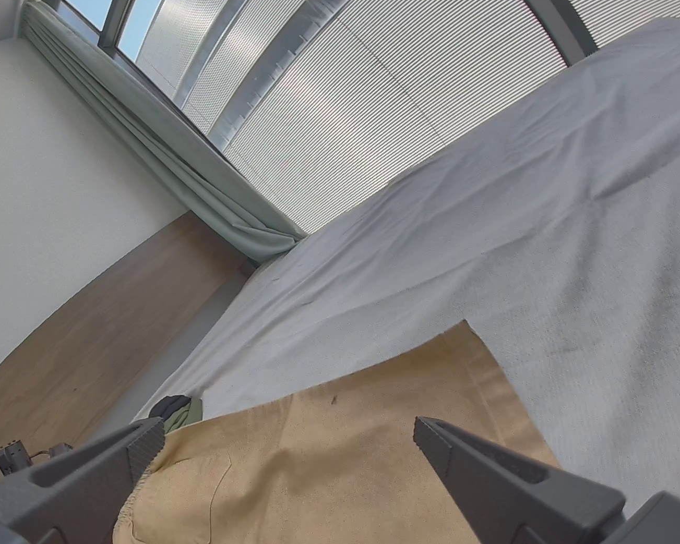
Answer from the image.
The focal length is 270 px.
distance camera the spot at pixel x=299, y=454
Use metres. It's 0.198 m away.
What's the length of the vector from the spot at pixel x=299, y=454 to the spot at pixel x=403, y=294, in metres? approx 0.220 m
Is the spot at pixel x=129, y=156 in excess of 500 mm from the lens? yes
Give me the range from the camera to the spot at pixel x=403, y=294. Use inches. Depth: 13.5 in.
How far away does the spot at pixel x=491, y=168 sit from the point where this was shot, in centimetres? 45.2 cm.
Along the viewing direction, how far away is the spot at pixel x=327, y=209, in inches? It's about 46.9 in away.
